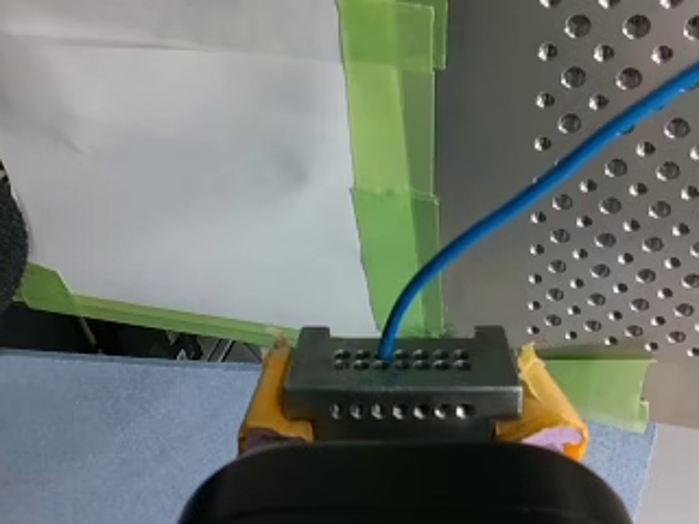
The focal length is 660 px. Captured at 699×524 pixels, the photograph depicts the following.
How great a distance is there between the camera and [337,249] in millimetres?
366

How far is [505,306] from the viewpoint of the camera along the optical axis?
0.353 metres

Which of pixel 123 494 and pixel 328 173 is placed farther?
pixel 123 494

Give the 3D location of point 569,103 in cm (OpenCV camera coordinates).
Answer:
(8.8, -6.3, 26.0)

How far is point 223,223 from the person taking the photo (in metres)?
0.384

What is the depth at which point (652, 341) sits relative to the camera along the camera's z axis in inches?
13.18

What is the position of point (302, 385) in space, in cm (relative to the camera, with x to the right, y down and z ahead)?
(-0.8, 2.2, 11.5)

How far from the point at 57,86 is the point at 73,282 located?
164 millimetres

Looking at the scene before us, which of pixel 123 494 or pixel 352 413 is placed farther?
pixel 123 494

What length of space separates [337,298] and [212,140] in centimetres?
11.7

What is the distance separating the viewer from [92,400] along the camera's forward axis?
0.485 meters

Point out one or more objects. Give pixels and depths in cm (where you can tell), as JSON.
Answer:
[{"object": "green tape", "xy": [394, 164], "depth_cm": 31.1}, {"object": "blue cable", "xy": [579, 153]}, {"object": "perforated tabletop", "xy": [689, 252], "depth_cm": 29.0}]

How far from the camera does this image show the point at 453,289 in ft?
1.171

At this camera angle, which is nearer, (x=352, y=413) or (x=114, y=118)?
(x=352, y=413)

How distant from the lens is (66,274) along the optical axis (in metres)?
0.481

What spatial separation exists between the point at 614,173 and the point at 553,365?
13.4 centimetres

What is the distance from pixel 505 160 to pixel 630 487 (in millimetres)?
290

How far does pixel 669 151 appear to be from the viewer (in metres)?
0.261
